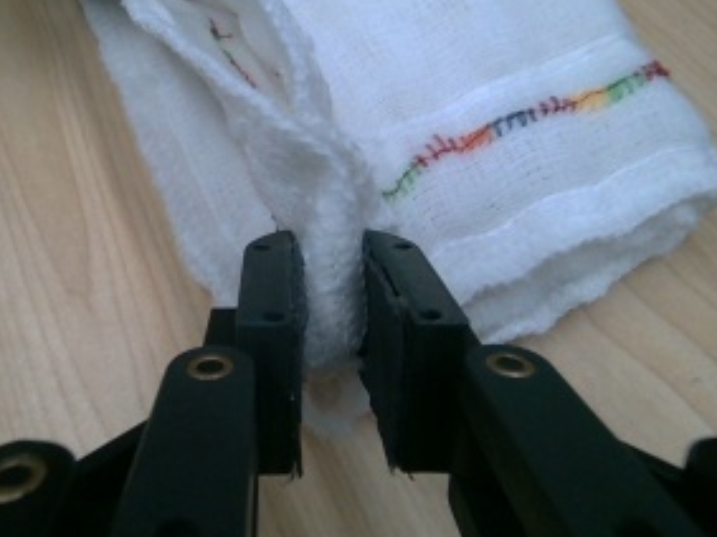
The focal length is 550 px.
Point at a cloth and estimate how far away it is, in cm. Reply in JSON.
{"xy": [404, 84], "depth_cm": 13.5}
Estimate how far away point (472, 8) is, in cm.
13.7
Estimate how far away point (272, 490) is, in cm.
11.4
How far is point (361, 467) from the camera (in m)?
0.117
